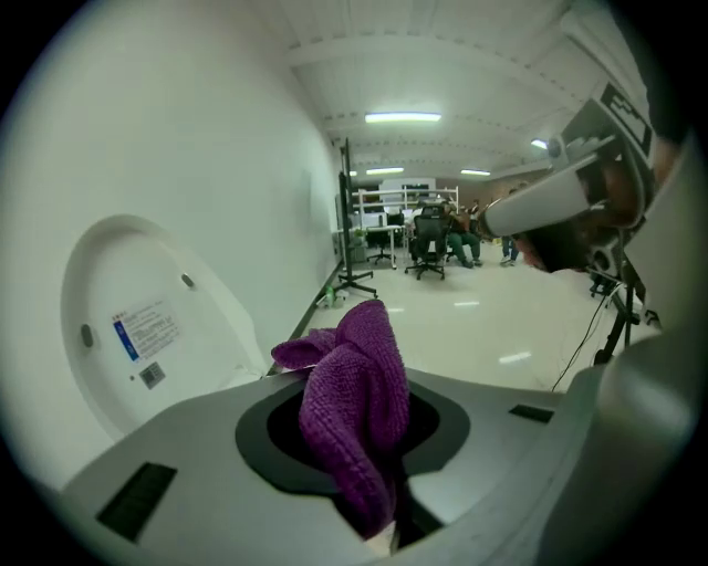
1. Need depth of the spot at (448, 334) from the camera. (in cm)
Around 125.3 centimeters
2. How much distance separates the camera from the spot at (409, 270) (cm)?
Around 278.7 centimeters
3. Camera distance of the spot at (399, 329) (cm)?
Around 138.4 centimeters
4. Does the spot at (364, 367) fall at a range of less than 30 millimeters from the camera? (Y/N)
N
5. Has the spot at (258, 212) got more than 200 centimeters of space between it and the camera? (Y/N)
N
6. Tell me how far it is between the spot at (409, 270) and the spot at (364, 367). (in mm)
Around 2885 millimeters
